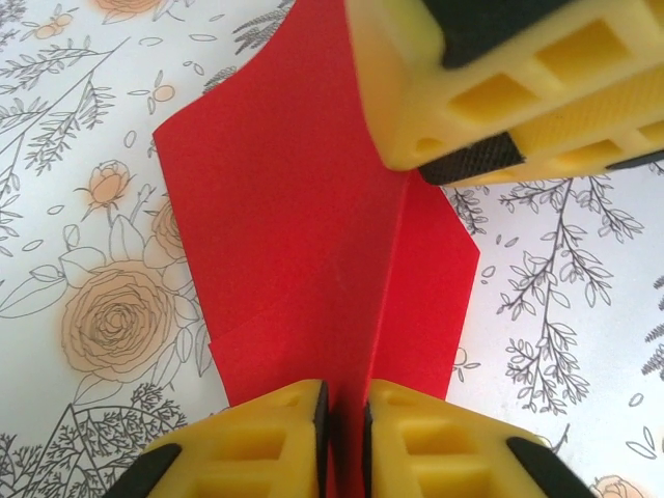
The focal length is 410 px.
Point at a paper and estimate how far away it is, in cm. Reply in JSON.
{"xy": [291, 208], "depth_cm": 14.0}
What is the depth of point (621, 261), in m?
0.135
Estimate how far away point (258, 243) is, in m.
0.140
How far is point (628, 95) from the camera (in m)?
0.061
